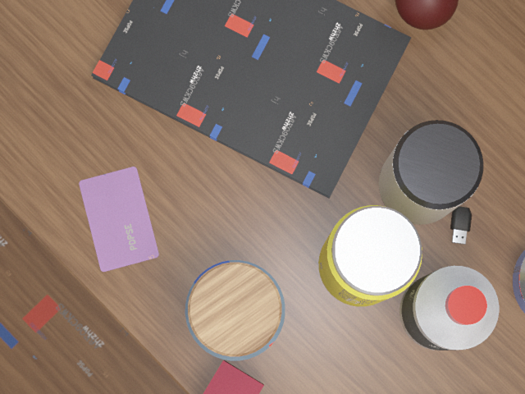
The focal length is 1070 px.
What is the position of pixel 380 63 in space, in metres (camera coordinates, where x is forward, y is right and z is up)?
(0.982, 0.108, 0.122)

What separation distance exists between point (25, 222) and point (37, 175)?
45mm

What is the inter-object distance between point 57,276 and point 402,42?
99.9 centimetres

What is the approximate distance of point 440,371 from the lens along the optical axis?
0.952 meters

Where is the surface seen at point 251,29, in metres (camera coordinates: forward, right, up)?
(0.986, -0.010, 0.154)

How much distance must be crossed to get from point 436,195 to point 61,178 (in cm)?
34.3

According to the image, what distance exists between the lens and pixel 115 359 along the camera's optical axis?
5.901 feet

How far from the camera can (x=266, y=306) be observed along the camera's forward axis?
85.7cm

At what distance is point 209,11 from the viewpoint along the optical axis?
3.243 ft

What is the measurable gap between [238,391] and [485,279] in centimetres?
22.7

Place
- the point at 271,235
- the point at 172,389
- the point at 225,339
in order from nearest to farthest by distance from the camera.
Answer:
the point at 225,339, the point at 271,235, the point at 172,389

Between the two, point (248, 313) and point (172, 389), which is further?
point (172, 389)

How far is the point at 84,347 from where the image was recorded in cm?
180.1

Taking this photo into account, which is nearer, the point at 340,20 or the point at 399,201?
the point at 399,201

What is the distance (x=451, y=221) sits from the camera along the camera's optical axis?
965 mm

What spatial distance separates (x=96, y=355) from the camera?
5.904 ft

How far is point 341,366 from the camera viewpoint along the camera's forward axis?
0.952 m
